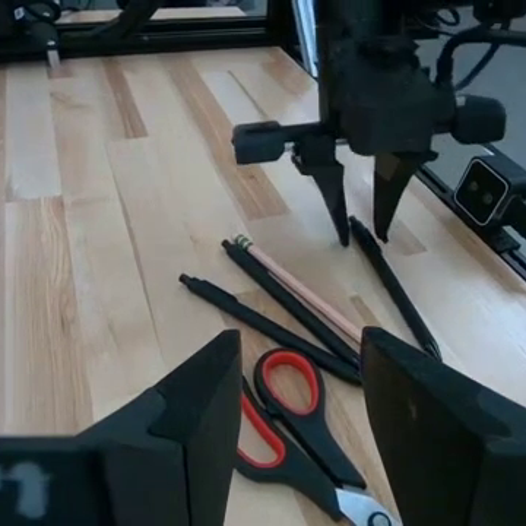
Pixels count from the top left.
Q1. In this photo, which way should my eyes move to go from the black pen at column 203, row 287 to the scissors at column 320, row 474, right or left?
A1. right

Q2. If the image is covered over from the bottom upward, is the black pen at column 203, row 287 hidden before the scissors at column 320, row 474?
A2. no

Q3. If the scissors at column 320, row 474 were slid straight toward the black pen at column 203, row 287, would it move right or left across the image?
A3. left

